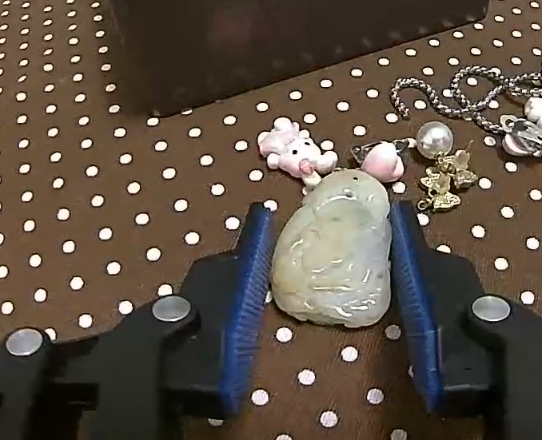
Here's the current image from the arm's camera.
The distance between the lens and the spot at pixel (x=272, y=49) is 15.0 cm.
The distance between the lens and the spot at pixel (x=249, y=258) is 10.2 cm.
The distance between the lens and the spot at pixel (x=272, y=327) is 12.0 cm.
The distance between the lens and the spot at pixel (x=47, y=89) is 17.0 cm.
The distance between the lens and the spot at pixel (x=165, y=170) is 14.7 cm.
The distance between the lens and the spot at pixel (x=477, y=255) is 12.4 cm.
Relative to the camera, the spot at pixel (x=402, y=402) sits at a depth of 10.7 cm.
